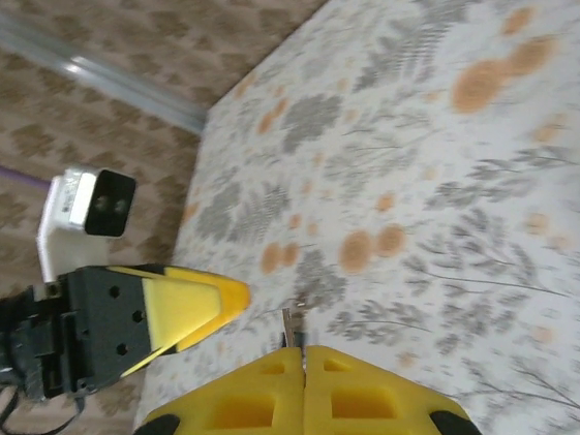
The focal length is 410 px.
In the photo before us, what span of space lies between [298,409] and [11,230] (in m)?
0.815

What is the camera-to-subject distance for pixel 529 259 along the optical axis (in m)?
0.245

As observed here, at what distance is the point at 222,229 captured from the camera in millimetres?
638

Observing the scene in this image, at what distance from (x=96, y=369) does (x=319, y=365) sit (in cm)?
16.1

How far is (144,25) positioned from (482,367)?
29.20 inches

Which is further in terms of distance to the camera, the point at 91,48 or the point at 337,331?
the point at 91,48

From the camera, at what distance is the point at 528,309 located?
237 millimetres

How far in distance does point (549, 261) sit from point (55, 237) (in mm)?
294

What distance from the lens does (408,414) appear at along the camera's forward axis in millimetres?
63

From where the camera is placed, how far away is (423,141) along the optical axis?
0.348 metres

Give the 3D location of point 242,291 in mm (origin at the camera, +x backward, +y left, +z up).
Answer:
(-262, 31, -48)

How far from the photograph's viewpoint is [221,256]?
61.1 centimetres

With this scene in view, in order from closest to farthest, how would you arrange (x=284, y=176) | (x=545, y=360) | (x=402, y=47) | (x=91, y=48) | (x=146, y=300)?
(x=146, y=300) → (x=545, y=360) → (x=402, y=47) → (x=284, y=176) → (x=91, y=48)

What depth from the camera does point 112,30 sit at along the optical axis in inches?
29.05

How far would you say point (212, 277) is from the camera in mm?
269

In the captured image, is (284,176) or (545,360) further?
(284,176)

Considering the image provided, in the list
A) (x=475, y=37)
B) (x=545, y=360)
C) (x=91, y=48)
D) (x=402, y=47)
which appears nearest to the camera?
(x=545, y=360)

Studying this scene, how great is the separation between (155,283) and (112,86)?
781mm

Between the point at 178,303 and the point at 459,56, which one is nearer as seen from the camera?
the point at 178,303

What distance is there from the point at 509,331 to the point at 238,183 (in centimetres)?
47.2

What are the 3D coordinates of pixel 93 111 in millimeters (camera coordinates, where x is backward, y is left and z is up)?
(-834, 405, 220)

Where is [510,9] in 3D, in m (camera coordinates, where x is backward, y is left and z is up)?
(-0.314, -0.176, 0.166)

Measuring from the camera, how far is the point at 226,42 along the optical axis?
72.3cm
